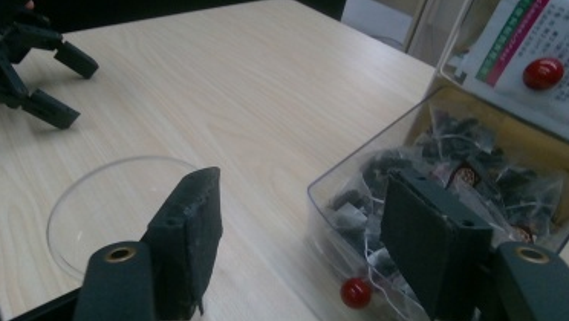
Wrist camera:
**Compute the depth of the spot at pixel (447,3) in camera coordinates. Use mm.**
1421

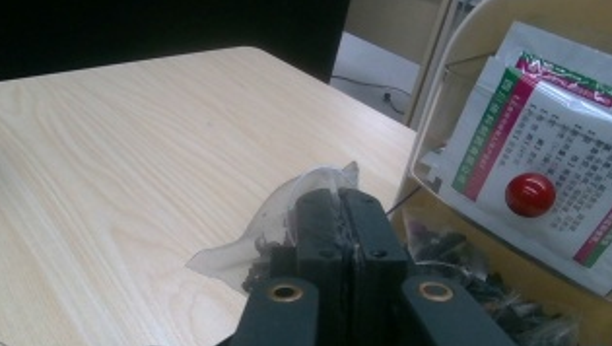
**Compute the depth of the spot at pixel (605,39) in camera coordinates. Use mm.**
165

